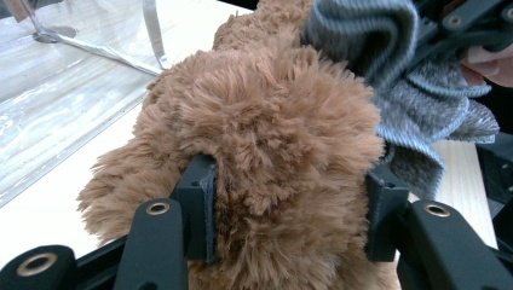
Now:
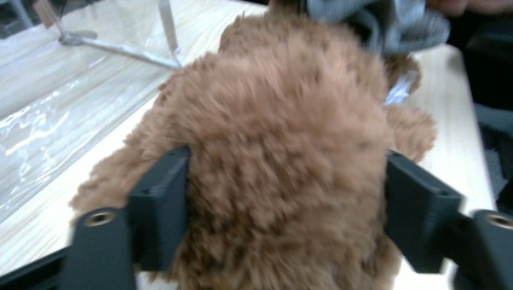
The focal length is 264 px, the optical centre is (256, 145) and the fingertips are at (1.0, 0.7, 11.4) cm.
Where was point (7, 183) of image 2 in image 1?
out of view
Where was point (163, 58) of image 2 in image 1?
[148, 65]
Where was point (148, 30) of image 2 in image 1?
[130, 33]
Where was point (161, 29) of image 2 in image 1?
[145, 34]
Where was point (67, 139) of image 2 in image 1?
[41, 146]
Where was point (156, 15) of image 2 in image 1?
[140, 17]
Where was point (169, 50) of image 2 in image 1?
[154, 57]
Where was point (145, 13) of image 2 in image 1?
[128, 15]
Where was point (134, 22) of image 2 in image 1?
[116, 23]
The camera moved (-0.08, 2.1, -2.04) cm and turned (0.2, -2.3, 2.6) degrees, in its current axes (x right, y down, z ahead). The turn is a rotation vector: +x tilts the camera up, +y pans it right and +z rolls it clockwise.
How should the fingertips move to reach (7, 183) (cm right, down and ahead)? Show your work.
Same point in image 1: out of view, so can't triangulate
Estimated depth ~ 20.5 cm
Right of the camera ~ -19.5 cm
Down from the camera ~ 3.0 cm
Offset = (right, down, depth) - fingertips = (-19.5, 3.0, 20.5) - (1.0, 0.7, 11.4) = (-20.5, 2.3, 9.1) cm
Would closing now pinch that exact spot? no
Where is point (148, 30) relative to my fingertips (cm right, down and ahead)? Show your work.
Same point in image 1: (130, 33)
Lens distortion: small
With the camera's turn undone = (130, 33) rotated by (-0.2, 2.3, -2.6) degrees = (138, 42)
Parallax in y = 42 - 30 = 12 px
Pixels from centre = 42 - 145 = -103 px
Depth = (focal length * move down - pixels from centre * move ahead) / parallax = (264 * 2.1 - (-103) * (-2.04)) / 12 = (554.4 - 210.12) / 12 = 344.28 / 12 = 28.7 cm
Right of the camera ~ -11.9 cm
Down from the camera ~ -12.6 cm
Offset = (right, down, depth) - fingertips = (-11.9, -12.6, 28.7) - (1.0, 0.7, 11.4) = (-12.9, -13.3, 17.3) cm
Would closing now pinch that exact spot? no
